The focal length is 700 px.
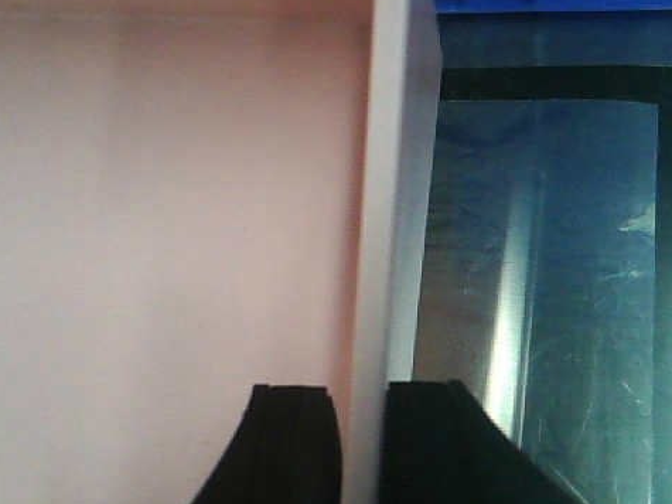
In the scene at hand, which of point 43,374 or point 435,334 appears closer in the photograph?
point 43,374

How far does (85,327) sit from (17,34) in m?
0.087

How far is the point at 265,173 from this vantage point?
19.4 cm

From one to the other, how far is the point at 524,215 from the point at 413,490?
0.728 ft

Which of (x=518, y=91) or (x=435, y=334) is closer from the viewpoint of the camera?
(x=435, y=334)

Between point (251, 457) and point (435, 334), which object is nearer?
point (251, 457)

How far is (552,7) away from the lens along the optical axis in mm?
307

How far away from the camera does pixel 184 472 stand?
0.194 metres

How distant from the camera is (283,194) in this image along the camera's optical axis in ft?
0.632

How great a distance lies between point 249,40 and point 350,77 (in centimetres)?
3.0

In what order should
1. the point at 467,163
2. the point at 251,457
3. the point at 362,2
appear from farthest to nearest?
the point at 467,163, the point at 362,2, the point at 251,457

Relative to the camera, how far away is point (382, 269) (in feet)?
0.319

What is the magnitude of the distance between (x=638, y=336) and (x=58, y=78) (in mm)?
215

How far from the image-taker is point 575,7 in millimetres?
305

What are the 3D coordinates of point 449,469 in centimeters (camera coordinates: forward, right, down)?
(8.3, 1.3, 2.6)

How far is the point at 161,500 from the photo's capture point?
19.5 cm

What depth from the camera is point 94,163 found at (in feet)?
0.664

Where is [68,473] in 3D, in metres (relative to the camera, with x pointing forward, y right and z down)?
(0.200, -0.074, 0.062)

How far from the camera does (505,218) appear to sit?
288 mm

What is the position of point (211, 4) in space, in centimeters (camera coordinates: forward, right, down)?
(19.1, -3.3, -6.7)

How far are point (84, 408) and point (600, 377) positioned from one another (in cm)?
17.8

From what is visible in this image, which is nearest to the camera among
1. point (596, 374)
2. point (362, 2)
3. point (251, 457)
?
point (251, 457)

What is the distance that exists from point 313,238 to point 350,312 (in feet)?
0.073
